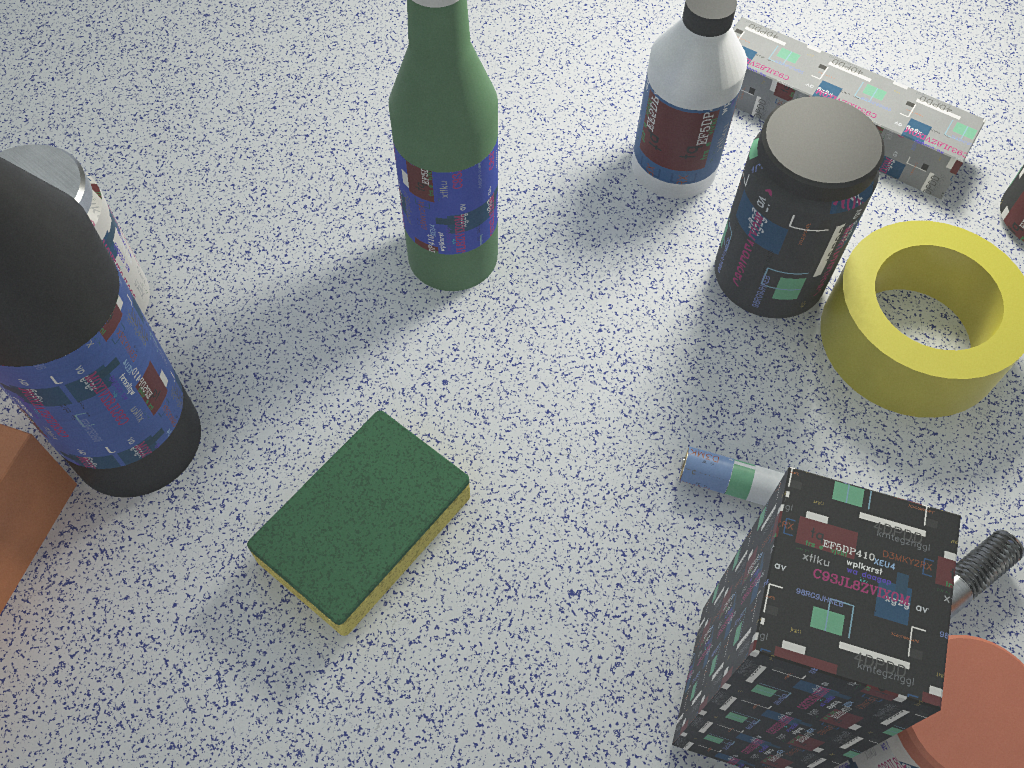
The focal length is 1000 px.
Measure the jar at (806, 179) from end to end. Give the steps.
Physical size ≈ 13.9 cm
Edge pixels: (742, 308), (845, 103)
Size in pixels = sqrt((845 - 742)^2 + (308 - 103)^2) = 229 px
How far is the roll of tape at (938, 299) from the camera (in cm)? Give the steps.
Physical size ≈ 12.3 cm
Edge pixels: (884, 408), (972, 233)
Size in pixels = sqrt((972 - 884)^2 + (408 - 233)^2) = 196 px
Depth = focal length * physical size / size in pixels = 1000 * 12.3 / 196 = 62.8 cm
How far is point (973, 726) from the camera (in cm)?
42.1
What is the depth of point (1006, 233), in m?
0.685
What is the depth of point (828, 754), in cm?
43.9
